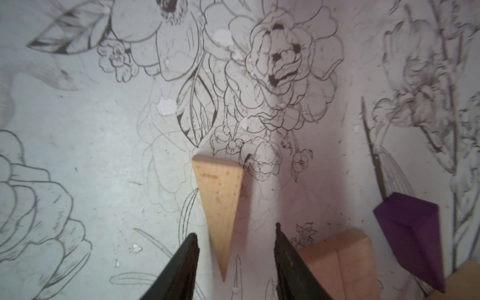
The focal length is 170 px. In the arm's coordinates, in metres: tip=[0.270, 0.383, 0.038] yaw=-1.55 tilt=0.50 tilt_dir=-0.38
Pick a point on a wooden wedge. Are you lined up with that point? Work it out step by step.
Wooden wedge: pixel (221, 198)
Where the gripper would land: (237, 243)
Gap right in the image ≈ -0.010 m
Gap up in the image ≈ 0.025 m
Image right, in the arm's axes = (cos(yaw), sin(yaw)) = (cos(-1.55), sin(-1.55)) = (0.021, -1.000)
Image up, in the arm's axes = (-sin(yaw), cos(yaw)) = (1.000, 0.021)
Move = gap right · image right + gap up · image up = -0.010 · (0.021, -1.000) + 0.025 · (1.000, 0.021) = (0.025, 0.011) m
Target = tip + move = (0.270, 0.383) + (0.025, 0.011) = (0.295, 0.394) m
Distance to move = √(0.025² + 0.011²) = 0.027 m
Lined up (within 0.02 m)? 0.027 ≥ 0.02, so no
